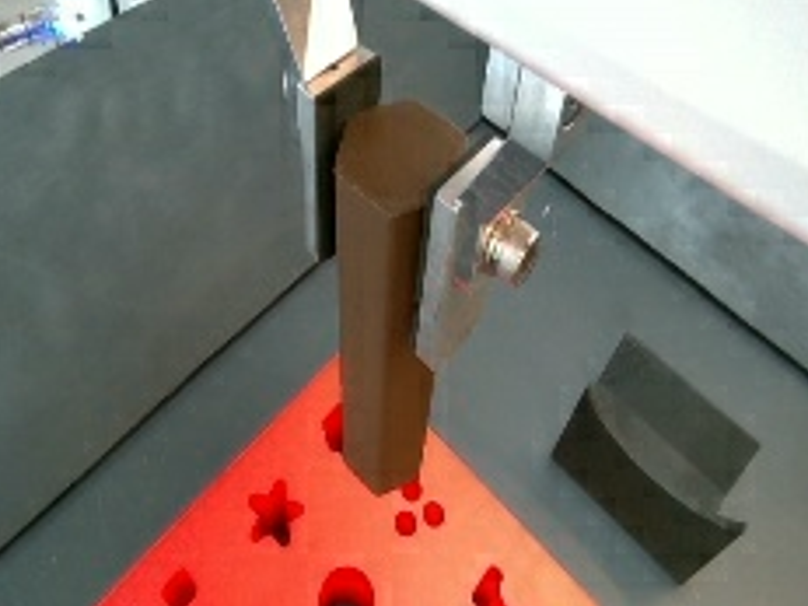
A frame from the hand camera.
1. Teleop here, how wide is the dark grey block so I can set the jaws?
About 148 millimetres.
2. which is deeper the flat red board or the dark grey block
The dark grey block.
